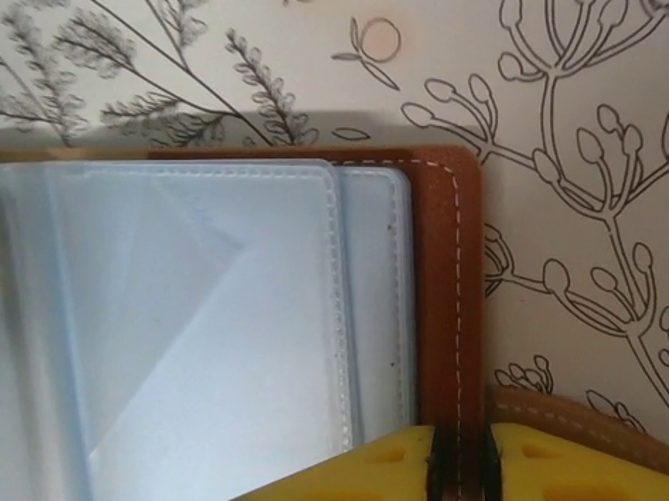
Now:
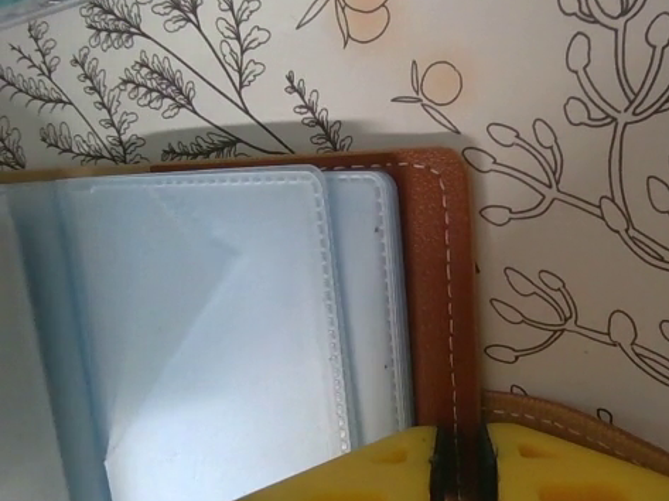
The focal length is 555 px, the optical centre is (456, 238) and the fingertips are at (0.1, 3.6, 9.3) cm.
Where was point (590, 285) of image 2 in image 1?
[525, 235]
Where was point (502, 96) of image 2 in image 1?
[439, 53]
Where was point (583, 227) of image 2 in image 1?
[517, 178]
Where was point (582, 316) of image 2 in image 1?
[518, 266]
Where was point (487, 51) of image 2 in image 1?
[423, 9]
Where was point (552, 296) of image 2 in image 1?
[489, 247]
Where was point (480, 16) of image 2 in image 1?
out of view
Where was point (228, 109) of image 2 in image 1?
[169, 69]
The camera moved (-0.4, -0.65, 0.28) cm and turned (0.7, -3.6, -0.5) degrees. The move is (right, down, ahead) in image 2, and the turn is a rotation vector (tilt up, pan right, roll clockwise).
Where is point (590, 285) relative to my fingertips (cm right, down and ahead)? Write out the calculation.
Match in image 1: (525, 235)
Lens distortion: small
Without the rotation = (525, 235) rotated by (-0.7, 3.6, 0.5) degrees = (561, 243)
Disparity in y = 243 - 285 = -42 px
Pixels from centre = 243 - 238 = 5 px
Depth = (focal length * move down - pixels from centre * move ahead) / disparity = (555 * (-0.65) - 5 * 0.28) / (-42) = (-360.75 - 1.4) / (-42) = -362.15 / (-42) = 8.6 cm
Right of the camera = (x - centre x) * depth / focal length = (590 - 456) * 8.6 / 555 = 2.1 cm
Down from the camera = (y - centre y) * depth / focal length = (285 - 238) * 8.6 / 555 = 0.7 cm
From the fingertips = (right, down, depth) - fingertips = (2.1, 0.7, 8.6) - (0.1, 3.6, 9.3) = (2.0, -2.9, -0.7) cm
Between the fingers? no
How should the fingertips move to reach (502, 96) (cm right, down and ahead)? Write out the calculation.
Match in image 1: (439, 53)
Lens distortion: small
Without the rotation = (439, 53) rotated by (-0.7, 3.6, 0.5) degrees = (475, 60)
Disparity in y = 60 - 96 = -36 px
Pixels from centre = 60 - 238 = -178 px
Depth = (focal length * move down - pixels from centre * move ahead) / disparity = (555 * (-0.65) - (-178) * 0.28) / (-36) = (-360.75 - (-49.84)) / (-36) = -310.91 / (-36) = 8.6 cm
Right of the camera = (x - centre x) * depth / focal length = (502 - 456) * 8.6 / 555 = 0.7 cm
Down from the camera = (y - centre y) * depth / focal length = (96 - 238) * 8.6 / 555 = -2.2 cm
From the fingertips = (right, down, depth) - fingertips = (0.7, -2.2, 8.6) - (0.1, 3.6, 9.3) = (0.6, -5.8, -0.7) cm
Between the fingers? no
